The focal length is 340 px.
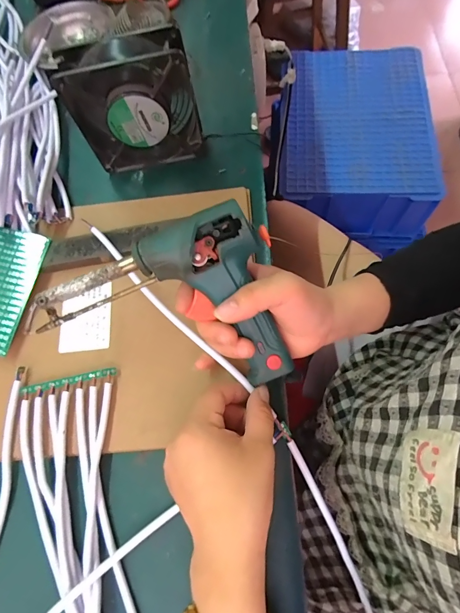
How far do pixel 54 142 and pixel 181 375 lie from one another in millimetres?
323

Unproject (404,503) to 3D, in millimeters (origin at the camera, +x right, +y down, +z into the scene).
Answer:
(105, 119, 206)

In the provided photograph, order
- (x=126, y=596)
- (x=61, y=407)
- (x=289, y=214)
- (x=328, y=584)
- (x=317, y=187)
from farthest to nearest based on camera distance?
1. (x=317, y=187)
2. (x=289, y=214)
3. (x=328, y=584)
4. (x=61, y=407)
5. (x=126, y=596)

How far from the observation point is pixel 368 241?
2.905 ft

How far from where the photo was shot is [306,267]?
1.727 feet

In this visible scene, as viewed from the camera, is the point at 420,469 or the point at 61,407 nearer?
the point at 420,469

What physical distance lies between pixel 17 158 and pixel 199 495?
408 millimetres

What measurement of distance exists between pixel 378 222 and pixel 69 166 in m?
0.690

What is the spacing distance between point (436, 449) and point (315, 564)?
0.261 metres

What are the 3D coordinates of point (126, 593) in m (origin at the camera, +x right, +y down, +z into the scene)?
(-0.077, 0.216, 0.258)

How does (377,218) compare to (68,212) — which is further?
(377,218)

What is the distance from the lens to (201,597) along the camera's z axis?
0.205 m

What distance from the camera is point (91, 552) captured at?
26.4cm

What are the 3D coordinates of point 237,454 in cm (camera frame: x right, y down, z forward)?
(0.5, 9.7, 22.5)

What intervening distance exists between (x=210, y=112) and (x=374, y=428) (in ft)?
1.289

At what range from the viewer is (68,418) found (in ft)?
0.979

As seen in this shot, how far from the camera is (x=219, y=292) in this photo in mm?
256

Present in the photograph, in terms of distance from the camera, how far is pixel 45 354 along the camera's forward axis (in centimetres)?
32.9

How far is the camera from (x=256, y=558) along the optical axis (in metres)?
0.201

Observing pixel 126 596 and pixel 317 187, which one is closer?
pixel 126 596

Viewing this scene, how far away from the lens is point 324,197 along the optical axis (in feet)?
2.482

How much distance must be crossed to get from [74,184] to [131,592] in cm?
40.8

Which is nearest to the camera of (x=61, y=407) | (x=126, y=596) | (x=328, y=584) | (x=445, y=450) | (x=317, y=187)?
(x=445, y=450)
